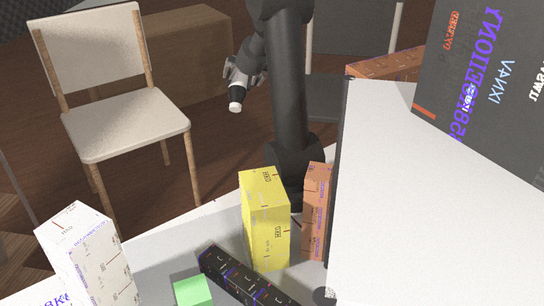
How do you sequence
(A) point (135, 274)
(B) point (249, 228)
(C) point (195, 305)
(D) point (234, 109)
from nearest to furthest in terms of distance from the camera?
(C) point (195, 305), (B) point (249, 228), (A) point (135, 274), (D) point (234, 109)

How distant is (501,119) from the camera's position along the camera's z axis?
0.34 metres

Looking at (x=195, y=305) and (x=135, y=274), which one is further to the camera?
(x=135, y=274)

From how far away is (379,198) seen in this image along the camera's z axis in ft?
1.06

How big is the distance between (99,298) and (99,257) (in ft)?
0.23

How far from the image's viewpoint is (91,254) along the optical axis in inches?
20.90

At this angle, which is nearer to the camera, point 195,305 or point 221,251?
point 195,305

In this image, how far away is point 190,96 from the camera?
2638 millimetres

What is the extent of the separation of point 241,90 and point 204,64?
1671 millimetres

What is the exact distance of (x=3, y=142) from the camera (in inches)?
92.44

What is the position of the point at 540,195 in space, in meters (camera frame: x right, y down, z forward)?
(0.215, 0.034, 0.323)

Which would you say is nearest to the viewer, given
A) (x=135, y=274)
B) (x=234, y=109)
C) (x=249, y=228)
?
(x=249, y=228)

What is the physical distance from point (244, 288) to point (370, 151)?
0.36 meters

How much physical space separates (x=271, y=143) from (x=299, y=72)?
14.7 cm

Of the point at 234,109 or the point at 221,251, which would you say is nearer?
the point at 221,251

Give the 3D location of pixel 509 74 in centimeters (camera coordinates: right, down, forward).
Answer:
(18.7, -6.2, 31.9)

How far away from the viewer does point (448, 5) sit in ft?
1.14

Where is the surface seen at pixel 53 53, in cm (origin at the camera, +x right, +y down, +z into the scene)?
(-86.0, -39.3, 158.5)

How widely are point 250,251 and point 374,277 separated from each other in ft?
1.46

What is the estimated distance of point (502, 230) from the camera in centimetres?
29.4

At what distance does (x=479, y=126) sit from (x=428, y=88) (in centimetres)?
6.2

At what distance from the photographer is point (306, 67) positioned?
6.465 ft

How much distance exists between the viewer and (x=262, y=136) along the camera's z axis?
237.3 centimetres
